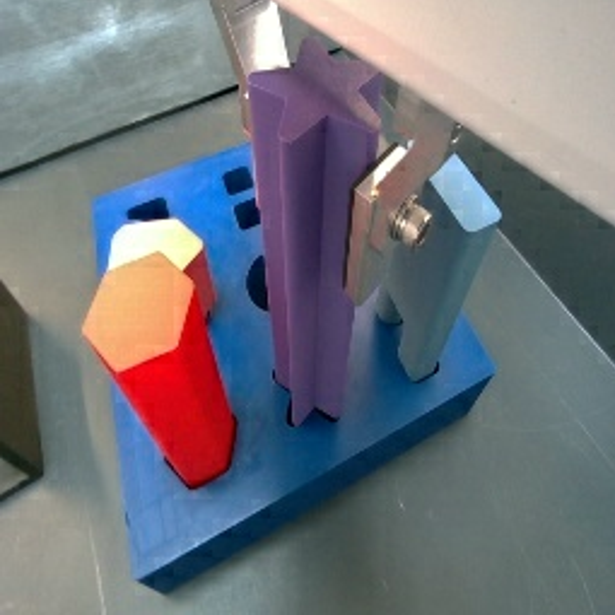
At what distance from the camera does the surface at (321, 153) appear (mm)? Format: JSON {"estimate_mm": 118}
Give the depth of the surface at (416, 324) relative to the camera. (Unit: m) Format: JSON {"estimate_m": 0.215}
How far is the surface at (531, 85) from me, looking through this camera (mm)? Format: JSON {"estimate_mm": 62}
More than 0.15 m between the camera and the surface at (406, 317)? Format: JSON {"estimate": true}
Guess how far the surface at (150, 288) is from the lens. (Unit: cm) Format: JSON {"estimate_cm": 14.1}
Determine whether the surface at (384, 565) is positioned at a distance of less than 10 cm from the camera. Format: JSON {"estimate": false}
